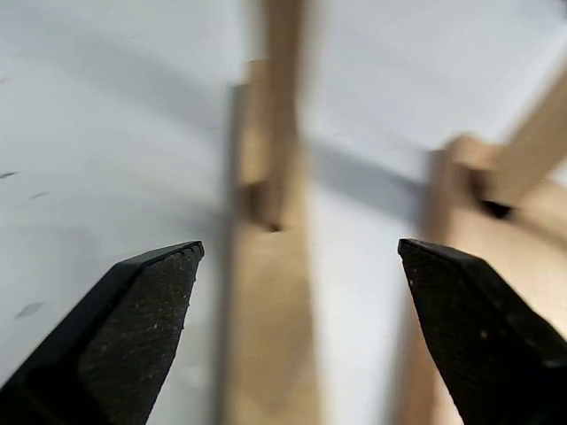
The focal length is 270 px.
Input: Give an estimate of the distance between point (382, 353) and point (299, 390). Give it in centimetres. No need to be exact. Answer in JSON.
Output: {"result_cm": 4}
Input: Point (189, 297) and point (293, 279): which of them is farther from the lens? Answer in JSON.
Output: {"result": "point (293, 279)"}
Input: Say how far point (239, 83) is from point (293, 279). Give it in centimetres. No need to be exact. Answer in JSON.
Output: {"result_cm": 14}
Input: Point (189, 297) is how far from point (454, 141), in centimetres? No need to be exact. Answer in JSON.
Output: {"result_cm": 19}
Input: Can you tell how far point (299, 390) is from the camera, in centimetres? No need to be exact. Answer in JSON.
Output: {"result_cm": 11}
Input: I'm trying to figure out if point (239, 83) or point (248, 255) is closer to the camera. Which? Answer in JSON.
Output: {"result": "point (248, 255)"}
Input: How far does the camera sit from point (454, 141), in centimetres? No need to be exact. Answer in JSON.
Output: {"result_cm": 19}
